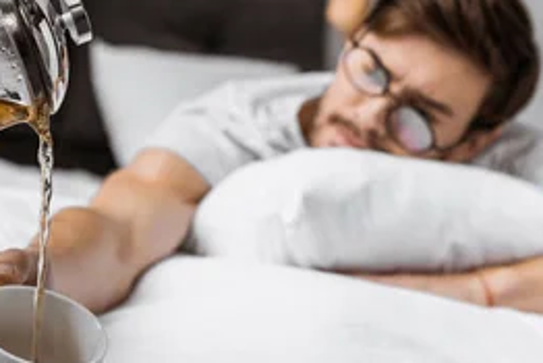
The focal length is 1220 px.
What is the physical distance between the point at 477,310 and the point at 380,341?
0.17 metres

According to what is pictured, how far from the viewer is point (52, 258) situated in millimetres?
939

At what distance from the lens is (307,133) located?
4.70ft

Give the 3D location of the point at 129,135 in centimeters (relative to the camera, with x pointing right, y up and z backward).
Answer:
(-20, 6, -171)

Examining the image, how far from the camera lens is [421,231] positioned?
1.16m

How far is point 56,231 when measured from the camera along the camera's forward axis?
100cm

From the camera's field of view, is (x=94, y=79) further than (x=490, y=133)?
Yes

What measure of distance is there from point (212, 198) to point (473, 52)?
355 millimetres

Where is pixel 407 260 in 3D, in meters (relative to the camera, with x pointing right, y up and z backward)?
(0.13, -0.07, -1.17)

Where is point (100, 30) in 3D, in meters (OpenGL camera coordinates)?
(-0.26, 0.23, -1.82)

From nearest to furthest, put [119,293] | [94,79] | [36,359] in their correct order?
[36,359]
[119,293]
[94,79]

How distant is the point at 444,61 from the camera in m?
1.33

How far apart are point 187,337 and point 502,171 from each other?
0.70 metres

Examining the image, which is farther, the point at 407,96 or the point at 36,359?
the point at 407,96

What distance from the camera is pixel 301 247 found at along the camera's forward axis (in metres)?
1.10

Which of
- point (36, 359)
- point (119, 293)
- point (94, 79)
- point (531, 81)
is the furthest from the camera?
point (94, 79)

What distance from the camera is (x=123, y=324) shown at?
927 mm

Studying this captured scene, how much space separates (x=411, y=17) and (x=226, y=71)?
0.54 m

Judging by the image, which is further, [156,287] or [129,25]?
[129,25]

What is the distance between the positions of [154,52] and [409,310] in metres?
0.94

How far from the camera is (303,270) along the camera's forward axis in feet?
3.34

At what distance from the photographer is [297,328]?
892 millimetres

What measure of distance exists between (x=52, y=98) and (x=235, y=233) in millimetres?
437
